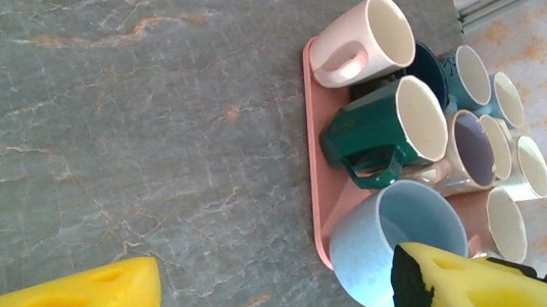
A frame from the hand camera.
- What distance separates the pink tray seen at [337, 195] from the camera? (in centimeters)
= 43.7
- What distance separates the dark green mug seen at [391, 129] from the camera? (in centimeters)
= 36.0
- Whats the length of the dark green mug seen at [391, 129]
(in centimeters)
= 12.5
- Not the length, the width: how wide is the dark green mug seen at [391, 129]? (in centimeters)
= 8.0
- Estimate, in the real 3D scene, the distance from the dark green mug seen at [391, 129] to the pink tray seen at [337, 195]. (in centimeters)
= 11.3
